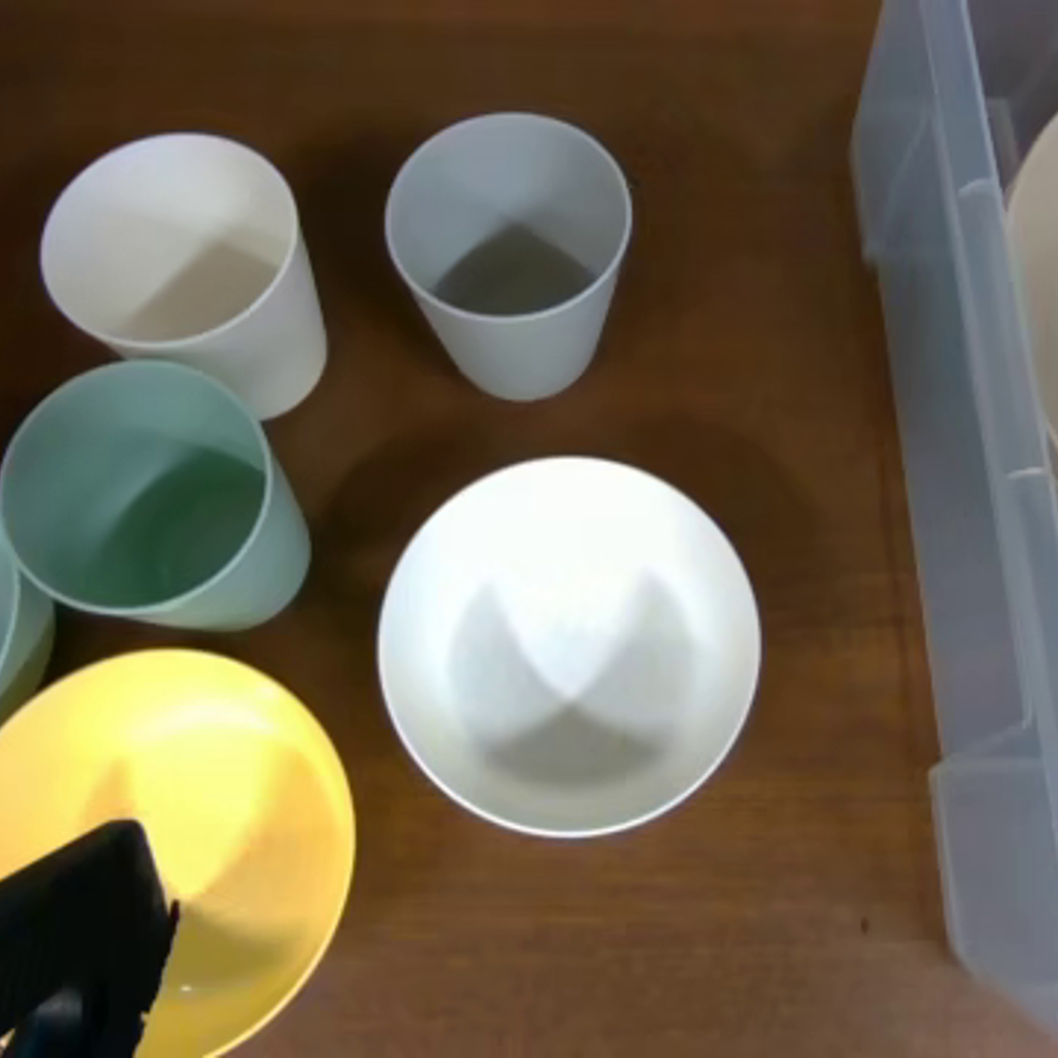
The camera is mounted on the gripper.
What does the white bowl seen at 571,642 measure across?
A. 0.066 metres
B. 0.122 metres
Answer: B. 0.122 metres
